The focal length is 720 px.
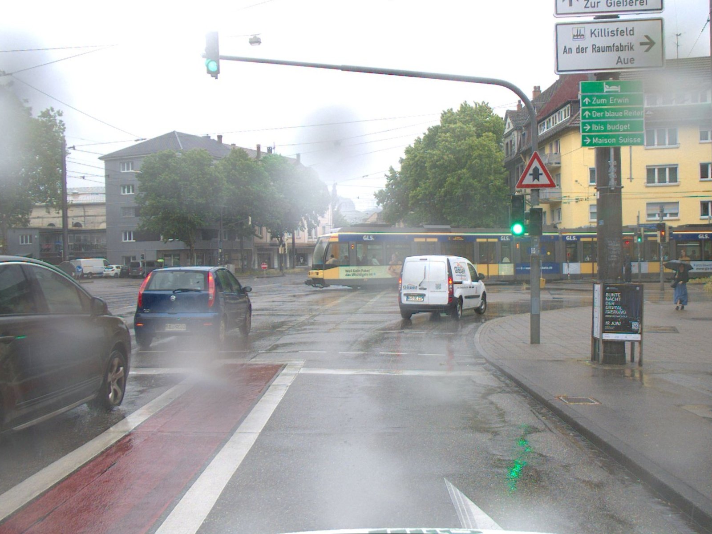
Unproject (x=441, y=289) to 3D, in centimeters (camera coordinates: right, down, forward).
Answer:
(236, 58, 1987)

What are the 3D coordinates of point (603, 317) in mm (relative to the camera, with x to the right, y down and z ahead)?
(4014, 785, 11490)

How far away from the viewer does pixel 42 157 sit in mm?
74778

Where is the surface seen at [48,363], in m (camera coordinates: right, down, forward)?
(-2.52, 0.75, 6.02)

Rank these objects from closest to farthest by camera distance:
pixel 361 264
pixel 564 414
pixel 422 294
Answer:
pixel 564 414
pixel 422 294
pixel 361 264

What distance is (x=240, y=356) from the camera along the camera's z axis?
42.3 feet

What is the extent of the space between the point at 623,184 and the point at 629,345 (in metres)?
2.49

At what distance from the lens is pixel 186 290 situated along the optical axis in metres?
13.0

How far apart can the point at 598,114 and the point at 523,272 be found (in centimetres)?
3316

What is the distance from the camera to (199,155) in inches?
3146

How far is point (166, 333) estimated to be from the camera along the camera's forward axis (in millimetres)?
12881

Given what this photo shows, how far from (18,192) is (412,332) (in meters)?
66.5

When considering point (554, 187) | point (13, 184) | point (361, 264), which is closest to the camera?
point (554, 187)

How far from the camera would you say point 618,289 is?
37.6 ft

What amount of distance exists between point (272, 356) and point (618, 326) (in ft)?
18.9

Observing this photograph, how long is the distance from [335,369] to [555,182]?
6597mm

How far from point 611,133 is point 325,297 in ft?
92.7

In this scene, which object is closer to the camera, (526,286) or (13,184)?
(526,286)

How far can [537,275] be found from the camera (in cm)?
4390

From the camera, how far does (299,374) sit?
400 inches

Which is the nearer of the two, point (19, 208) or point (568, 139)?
point (568, 139)

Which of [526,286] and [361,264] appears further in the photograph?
[361,264]

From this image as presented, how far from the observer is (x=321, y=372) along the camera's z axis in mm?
10379
